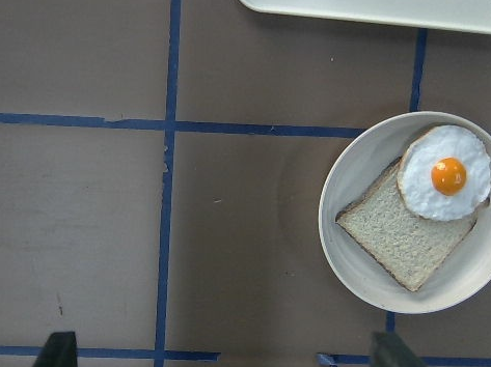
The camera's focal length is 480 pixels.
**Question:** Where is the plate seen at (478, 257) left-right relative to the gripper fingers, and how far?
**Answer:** 11.2 inches right.

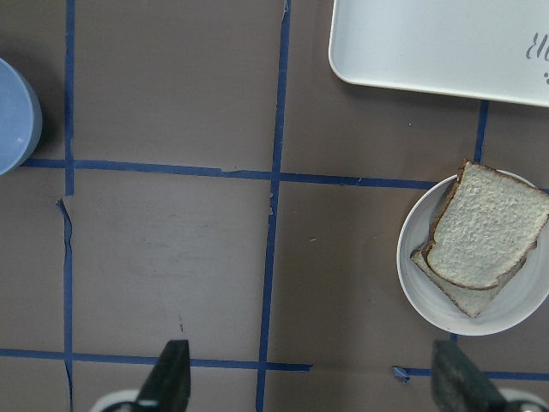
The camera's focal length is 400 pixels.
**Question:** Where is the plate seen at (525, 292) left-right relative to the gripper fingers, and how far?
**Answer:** 11.6 inches right.

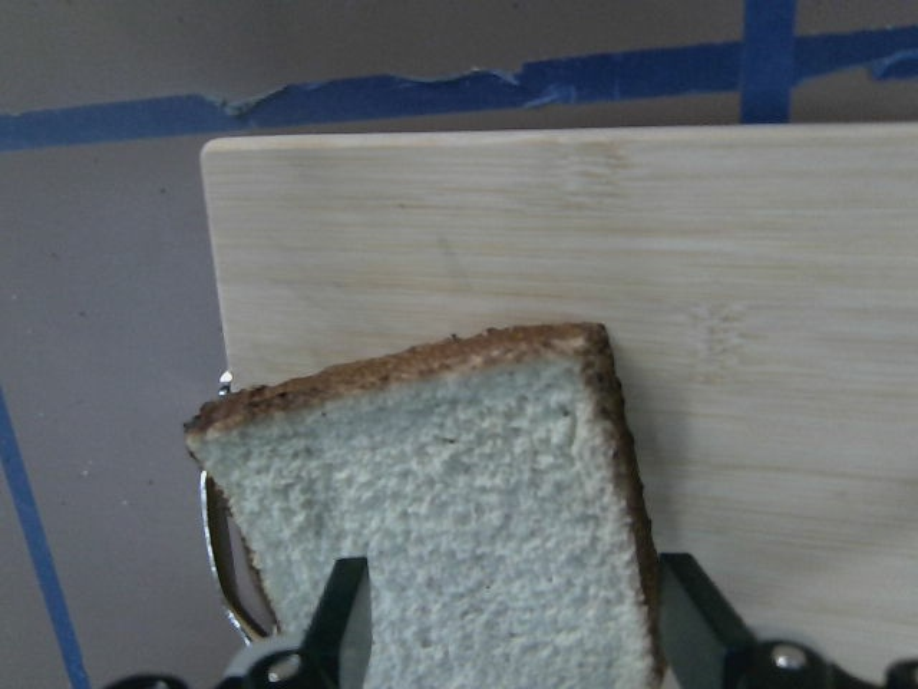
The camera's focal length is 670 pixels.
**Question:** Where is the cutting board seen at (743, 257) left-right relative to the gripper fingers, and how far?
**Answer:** 2.1 inches right.

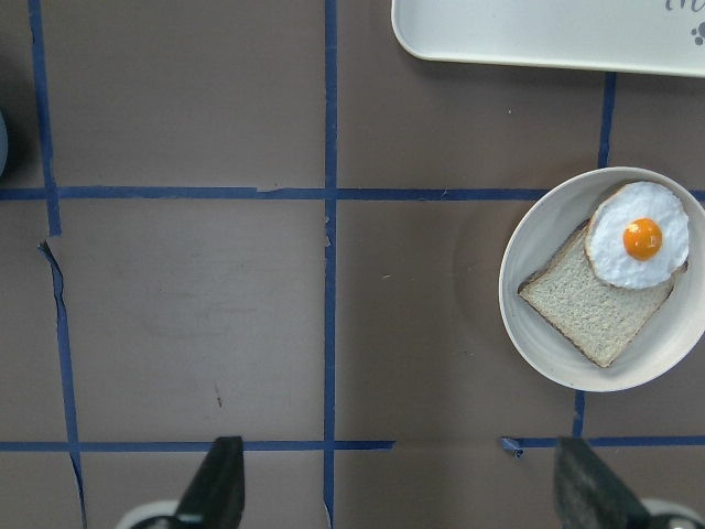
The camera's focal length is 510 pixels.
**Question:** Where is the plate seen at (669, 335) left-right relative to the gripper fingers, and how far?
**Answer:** 10.9 inches right.

